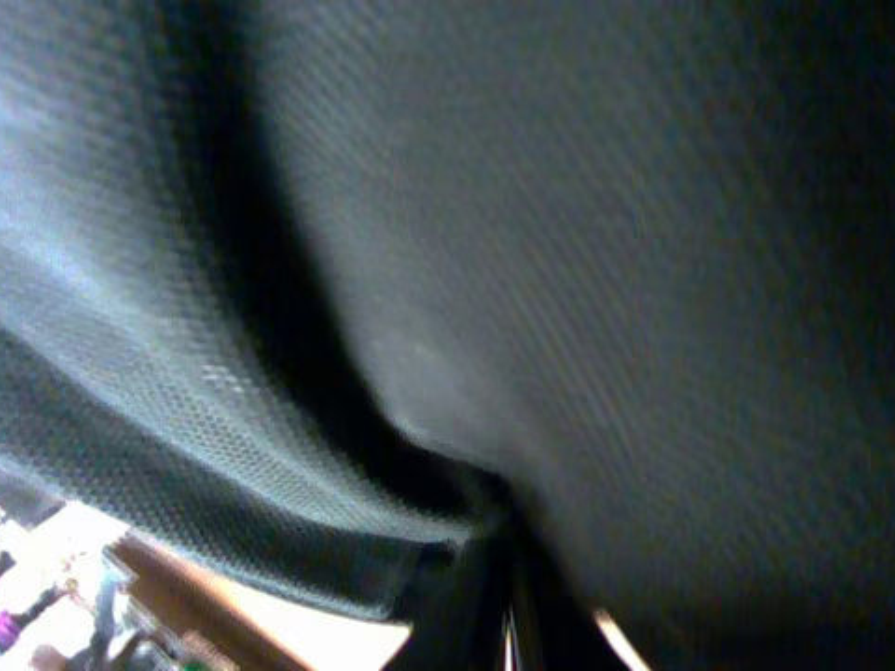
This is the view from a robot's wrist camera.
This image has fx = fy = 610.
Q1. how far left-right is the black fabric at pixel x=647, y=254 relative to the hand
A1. 14 mm to the right.

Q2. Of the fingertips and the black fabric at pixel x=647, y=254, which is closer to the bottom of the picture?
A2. The fingertips.

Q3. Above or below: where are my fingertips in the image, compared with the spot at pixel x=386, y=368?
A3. Below.

